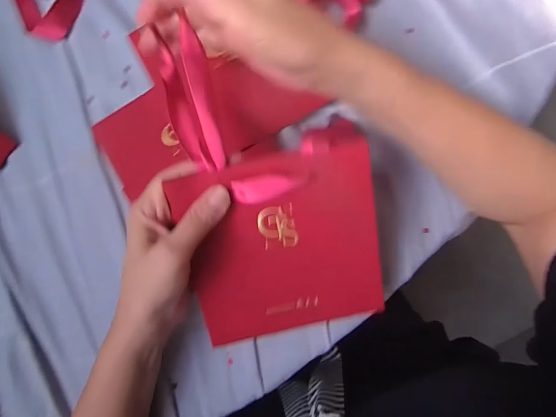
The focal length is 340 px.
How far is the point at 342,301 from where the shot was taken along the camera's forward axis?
266mm

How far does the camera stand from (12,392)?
0.989ft

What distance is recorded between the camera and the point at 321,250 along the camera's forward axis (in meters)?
0.253

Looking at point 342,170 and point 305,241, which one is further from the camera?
point 305,241

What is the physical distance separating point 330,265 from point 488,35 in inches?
10.06

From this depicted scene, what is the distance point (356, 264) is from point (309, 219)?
51 mm

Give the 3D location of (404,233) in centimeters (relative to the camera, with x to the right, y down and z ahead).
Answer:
(11.0, 2.2, 29.5)

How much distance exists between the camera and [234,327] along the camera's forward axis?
10.59 inches

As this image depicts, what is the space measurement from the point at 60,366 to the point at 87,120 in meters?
0.224

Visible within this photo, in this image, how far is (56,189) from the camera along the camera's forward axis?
1.047 ft

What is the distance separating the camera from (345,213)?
23.7 cm

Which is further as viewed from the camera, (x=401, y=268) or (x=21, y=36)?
(x=21, y=36)

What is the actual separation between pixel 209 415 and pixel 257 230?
6.93 inches

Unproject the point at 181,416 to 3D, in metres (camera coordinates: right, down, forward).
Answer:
(-0.084, 0.180, 0.294)

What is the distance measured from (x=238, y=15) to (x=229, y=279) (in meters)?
0.175

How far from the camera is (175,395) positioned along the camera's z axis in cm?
29.5

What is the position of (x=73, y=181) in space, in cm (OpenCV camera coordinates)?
(-19.1, -2.5, 31.8)

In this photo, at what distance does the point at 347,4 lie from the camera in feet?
0.983

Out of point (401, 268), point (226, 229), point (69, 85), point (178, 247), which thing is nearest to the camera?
point (178, 247)

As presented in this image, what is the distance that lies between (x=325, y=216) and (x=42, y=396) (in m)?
0.292

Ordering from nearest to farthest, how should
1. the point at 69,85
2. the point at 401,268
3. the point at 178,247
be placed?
the point at 178,247 < the point at 401,268 < the point at 69,85

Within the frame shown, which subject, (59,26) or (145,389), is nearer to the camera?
(145,389)

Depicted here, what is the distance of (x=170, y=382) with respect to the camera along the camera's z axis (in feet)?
0.969
